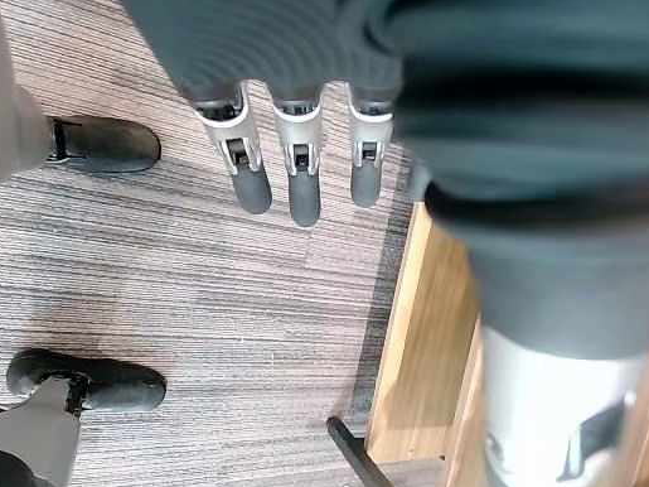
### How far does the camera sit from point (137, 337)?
21.2 in

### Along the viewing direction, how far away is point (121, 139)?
18.9 in

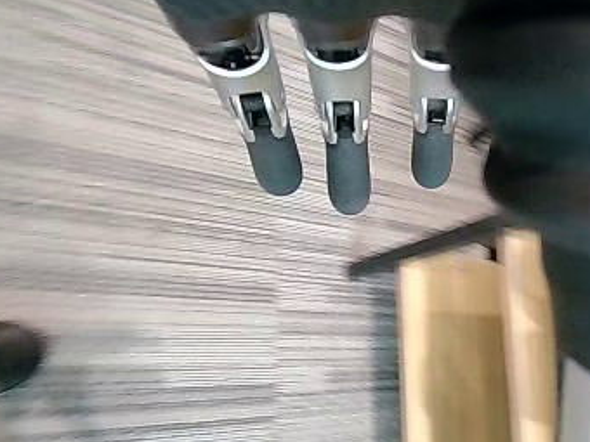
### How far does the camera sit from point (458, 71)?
2.4 in

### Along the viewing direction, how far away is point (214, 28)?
3.7 in

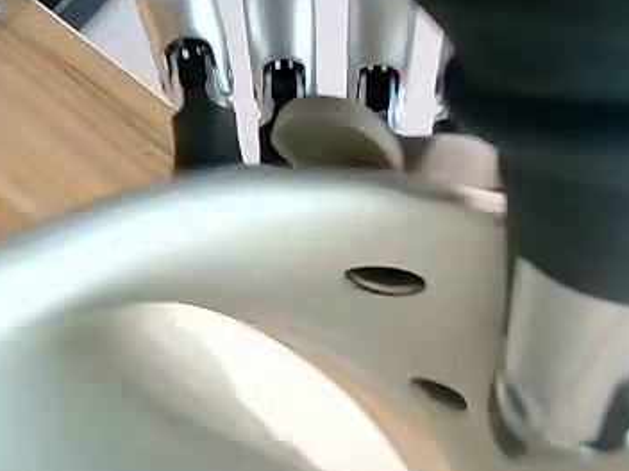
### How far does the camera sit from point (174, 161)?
6.9 in

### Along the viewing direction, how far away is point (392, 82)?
5.3 in

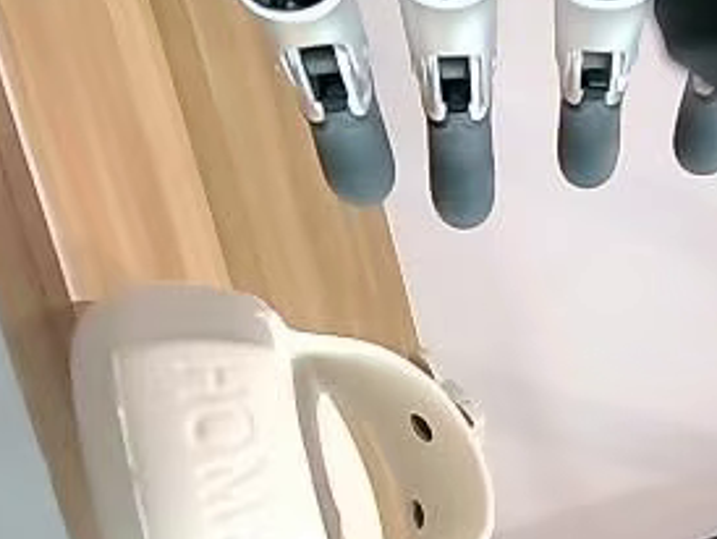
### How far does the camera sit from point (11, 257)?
6.2 in

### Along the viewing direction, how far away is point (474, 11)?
4.8 in

